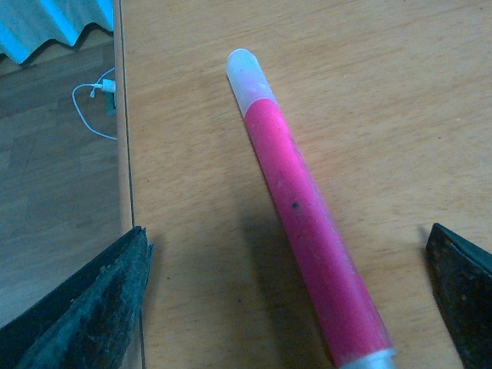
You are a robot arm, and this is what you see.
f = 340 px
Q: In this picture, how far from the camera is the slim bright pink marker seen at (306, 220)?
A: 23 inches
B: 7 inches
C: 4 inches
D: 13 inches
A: C
